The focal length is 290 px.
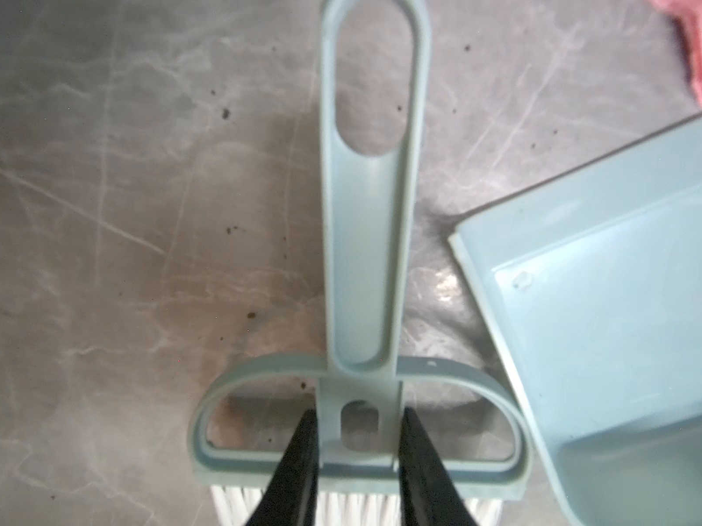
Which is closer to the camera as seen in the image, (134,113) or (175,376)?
(134,113)

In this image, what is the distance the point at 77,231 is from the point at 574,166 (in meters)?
0.14

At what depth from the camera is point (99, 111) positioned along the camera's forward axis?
3.01 inches

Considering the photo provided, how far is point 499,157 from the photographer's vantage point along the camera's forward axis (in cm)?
7.6

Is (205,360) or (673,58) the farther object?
(205,360)

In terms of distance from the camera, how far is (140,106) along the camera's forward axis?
0.08 m

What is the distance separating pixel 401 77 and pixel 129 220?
0.08 metres

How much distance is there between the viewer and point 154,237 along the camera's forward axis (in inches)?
3.48

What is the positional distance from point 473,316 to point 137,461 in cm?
14.3

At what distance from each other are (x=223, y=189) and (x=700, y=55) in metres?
0.12

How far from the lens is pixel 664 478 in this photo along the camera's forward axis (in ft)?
0.32

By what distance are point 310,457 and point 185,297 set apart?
0.192 feet

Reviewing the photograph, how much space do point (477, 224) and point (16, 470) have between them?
8.04 inches

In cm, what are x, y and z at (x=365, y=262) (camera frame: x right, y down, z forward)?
(0.3, 0.0, 6.5)

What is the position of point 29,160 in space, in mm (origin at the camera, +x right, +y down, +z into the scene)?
(-87, -26, 82)

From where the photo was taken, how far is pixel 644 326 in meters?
0.09

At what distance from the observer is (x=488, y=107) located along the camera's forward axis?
72mm

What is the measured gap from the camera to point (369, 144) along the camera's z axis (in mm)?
76

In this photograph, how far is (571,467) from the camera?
10.8 cm

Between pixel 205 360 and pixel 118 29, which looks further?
pixel 205 360

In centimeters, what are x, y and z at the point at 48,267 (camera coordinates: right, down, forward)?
(-9.3, 0.1, 9.3)
